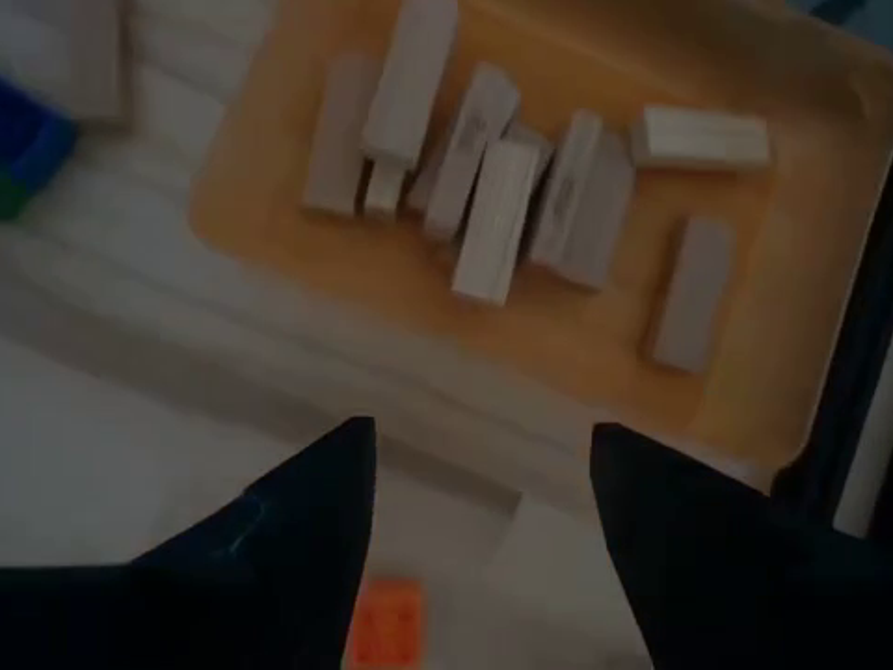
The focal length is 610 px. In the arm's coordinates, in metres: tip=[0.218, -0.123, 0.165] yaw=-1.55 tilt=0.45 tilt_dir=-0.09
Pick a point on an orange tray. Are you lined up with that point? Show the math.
Orange tray: at (607, 56)
Spot straight below the gripper: (436, 409)
Error right in the picture ≈ 0.087 m
Error up in the picture ≈ 0.178 m
Picture right, in the arm's axes = (cos(yaw), sin(yaw)) = (cos(-1.55), sin(-1.55)) = (0.021, -1.000)
Picture up, in the arm's axes = (-sin(yaw), cos(yaw)) = (1.000, 0.021)
Move = error right × picture right + error up × picture up = 0.087 × (0.021, -1.000) + 0.178 × (1.000, 0.021) = (0.180, -0.083) m
Target = tip + move = (0.218, -0.123) + (0.180, -0.083) = (0.398, -0.206) m
Length of the move = √(0.180² + (-0.083)²) = 0.198 m
Lined up (within 0.02 m)? 0.198 ≥ 0.02, so no
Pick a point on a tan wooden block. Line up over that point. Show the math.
Tan wooden block: at (425, 28)
Spot straight below the gripper: (436, 409)
Error right in the picture ≈ -0.008 m
Error up in the picture ≈ 0.165 m
Picture right, in the arm's axes = (cos(yaw), sin(yaw)) = (cos(-1.55), sin(-1.55)) = (0.021, -1.000)
Picture up, in the arm's axes = (-sin(yaw), cos(yaw)) = (1.000, 0.021)
Move = error right × picture right + error up × picture up = -0.008 × (0.021, -1.000) + 0.165 × (1.000, 0.021) = (0.165, 0.011) m
Target = tip + move = (0.218, -0.123) + (0.165, 0.011) = (0.383, -0.112) m
Length of the move = √(0.165² + 0.011²) = 0.165 m
Already lined up (within 0.02 m)? 0.165 ≥ 0.02, so no
